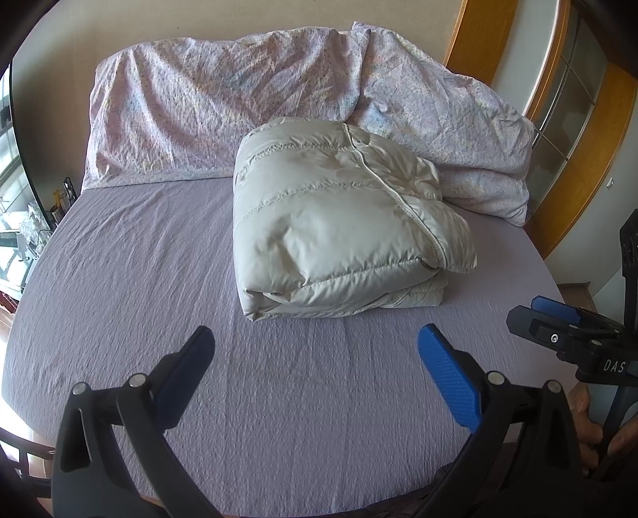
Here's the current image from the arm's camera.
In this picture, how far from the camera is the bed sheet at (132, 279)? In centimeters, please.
about 24.5 centimeters
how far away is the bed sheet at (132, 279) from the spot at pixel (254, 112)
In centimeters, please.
about 32.3 centimeters
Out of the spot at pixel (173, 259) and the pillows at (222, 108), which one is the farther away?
the pillows at (222, 108)
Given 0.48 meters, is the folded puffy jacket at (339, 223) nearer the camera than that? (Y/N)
Y
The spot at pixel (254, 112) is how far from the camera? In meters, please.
about 0.352 meters
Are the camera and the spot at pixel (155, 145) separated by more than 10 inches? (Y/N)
Y
